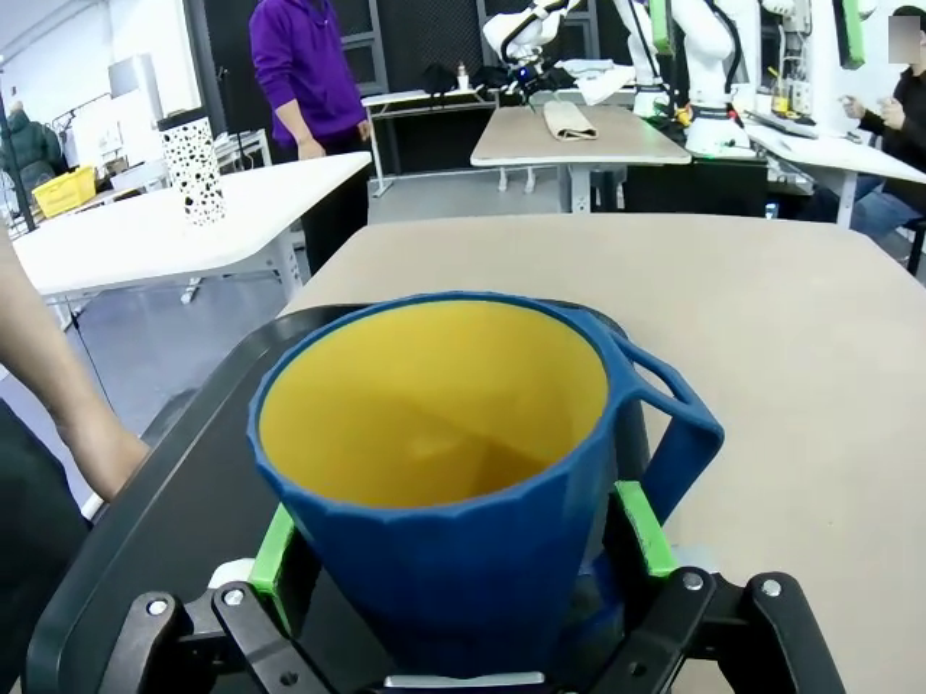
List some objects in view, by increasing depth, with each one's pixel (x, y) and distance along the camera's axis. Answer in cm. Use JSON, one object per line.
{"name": "black tray", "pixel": [200, 502], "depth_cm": 24.3}
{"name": "folded beige cloth", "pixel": [565, 120], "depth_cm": 162.9}
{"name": "yellow plastic bin", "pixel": [62, 194], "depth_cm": 225.3}
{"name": "clear bottle", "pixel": [463, 80], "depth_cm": 347.5}

